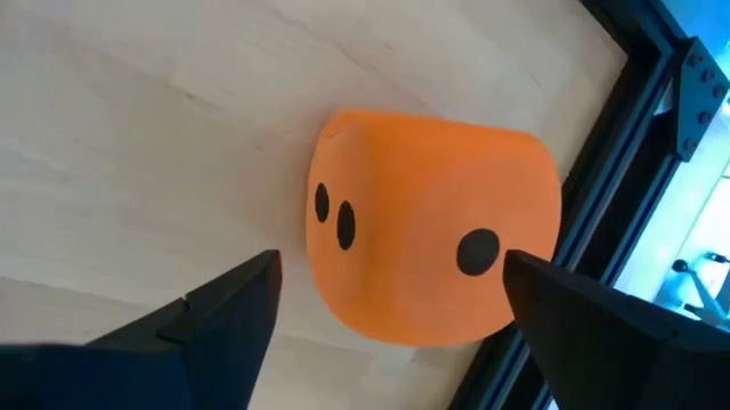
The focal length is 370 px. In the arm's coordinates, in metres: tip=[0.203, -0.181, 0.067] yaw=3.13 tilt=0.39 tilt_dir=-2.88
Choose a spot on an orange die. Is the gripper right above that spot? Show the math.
Orange die: at (435, 193)
Going straight down, the gripper lands at: (388, 257)
Gap right in the image ~ 0.015 m
Gap up in the image ~ 0.020 m
Image right, in the arm's axes = (cos(yaw), sin(yaw)) = (cos(3.13), sin(3.13)) = (-1.000, 0.012)
Image up, in the arm's axes = (-sin(yaw), cos(yaw)) = (-0.012, -1.000)
Move = gap right * image right + gap up * image up = 0.015 * (-1.000, 0.012) + 0.020 * (-0.012, -1.000) = (-0.015, -0.020) m
New position = tip + move = (0.203, -0.181) + (-0.015, -0.020) = (0.188, -0.201) m
Distance to move = sqrt((-0.015)**2 + (-0.020)**2) = 0.025 m
Lined up (within 0.02 m)? 0.025 >= 0.02, so no
